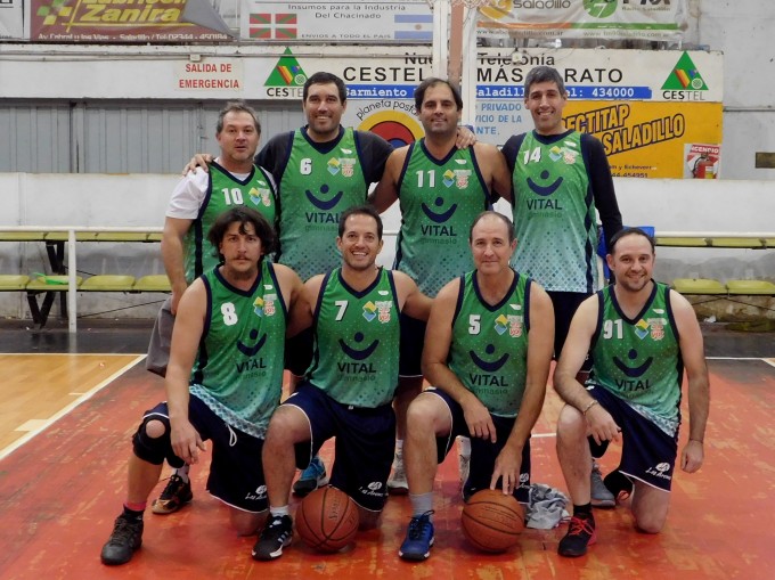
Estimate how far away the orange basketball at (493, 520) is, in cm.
333.2
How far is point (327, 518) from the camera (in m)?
3.33
